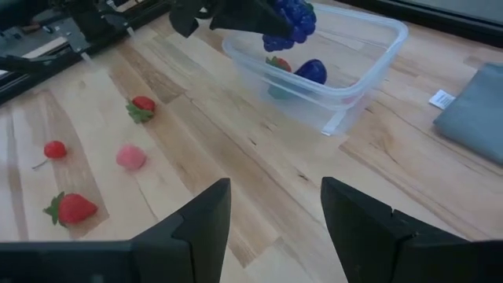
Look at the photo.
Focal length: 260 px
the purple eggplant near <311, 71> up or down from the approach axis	up
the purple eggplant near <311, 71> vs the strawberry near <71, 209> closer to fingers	purple eggplant
